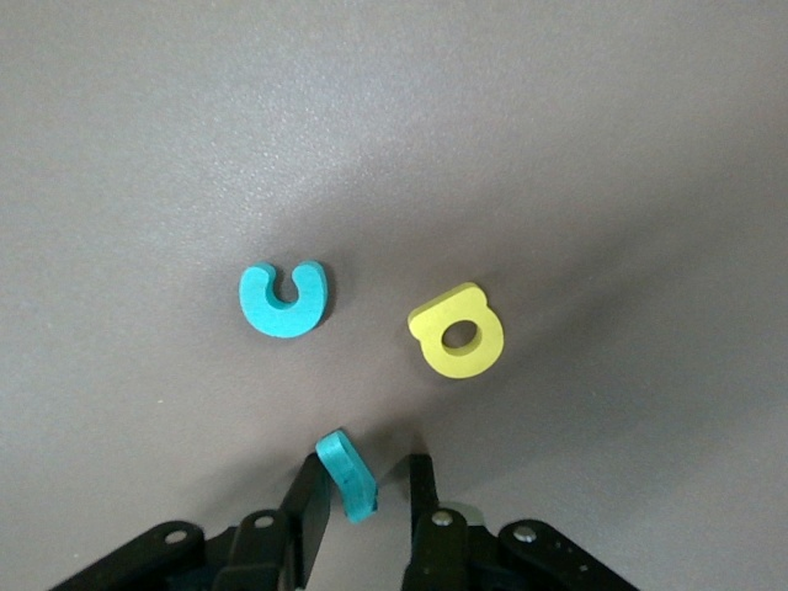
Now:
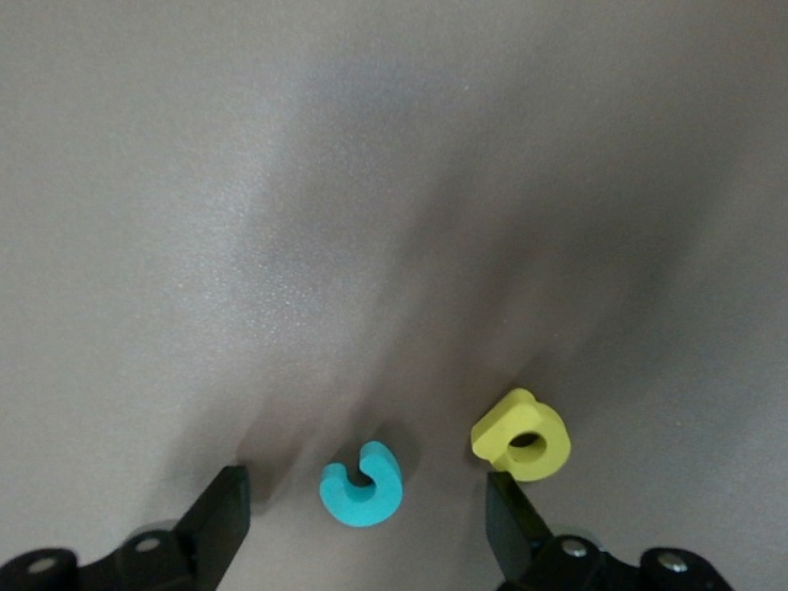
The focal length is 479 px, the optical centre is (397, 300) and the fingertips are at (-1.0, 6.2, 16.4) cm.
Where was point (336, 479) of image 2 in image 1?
[263, 272]
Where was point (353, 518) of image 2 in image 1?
[259, 321]
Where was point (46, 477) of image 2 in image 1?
out of view
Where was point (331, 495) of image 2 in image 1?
[250, 287]
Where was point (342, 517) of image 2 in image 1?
[249, 314]
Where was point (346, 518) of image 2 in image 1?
[252, 317]
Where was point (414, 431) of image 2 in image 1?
[358, 268]
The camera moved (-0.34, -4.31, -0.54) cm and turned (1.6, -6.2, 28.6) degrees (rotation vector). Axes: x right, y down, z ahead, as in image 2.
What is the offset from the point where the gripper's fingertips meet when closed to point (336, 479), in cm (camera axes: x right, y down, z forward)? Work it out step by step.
Same point in image 1: (263, 272)
Lens distortion: small
Corrected for the turn = (263, 272) rotated by (-1.6, 6.2, -28.6) degrees = (321, 339)
Shift in y = 339 - 479 = -140 px
Pixels from centre = 339 - 300 = 39 px
Depth = (focal length · move down - pixels from centre · move ahead) / shift = (479 · (-4.31) - 39 · (-0.54)) / (-140) = (-2064.49 - (-21.06)) / (-140) = -2043.43 / (-140) = 14.6 cm
Right of the camera = (x - centre x) · depth / focal length = (336 - 397) · 14.6 / 479 = -1.9 cm
Down from the camera = (y - centre y) · depth / focal length = (479 - 300) · 14.6 / 479 = 5.5 cm
From the fingertips = (right, down, depth) - fingertips = (-1.9, 5.5, 14.6) - (-1.0, 6.2, 16.4) = (-0.9, -0.7, -1.8) cm
Between the fingers? yes
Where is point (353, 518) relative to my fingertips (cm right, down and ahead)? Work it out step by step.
Same point in image 1: (259, 321)
Lens distortion: small
Corrected for the turn = (259, 321) rotated by (-1.6, 6.2, -28.6) degrees = (341, 383)
Shift in y = 383 - 518 = -135 px
Pixels from centre = 383 - 300 = 83 px
Depth = (focal length · move down - pixels from centre · move ahead) / shift = (479 · (-4.31) - 83 · (-0.54)) / (-135) = (-2064.49 - (-44.82)) / (-135) = -2019.67 / (-135) = 15.0 cm
Right of the camera = (x - centre x) · depth / focal length = (353 - 397) · 15.0 / 479 = -1.4 cm
Down from the camera = (y - centre y) · depth / focal length = (518 - 300) · 15.0 / 479 = 6.8 cm
From the fingertips = (right, down, depth) - fingertips = (-1.4, 6.8, 15.0) - (-1.0, 6.2, 16.4) = (-0.4, 0.6, -1.4) cm
Between the fingers? yes
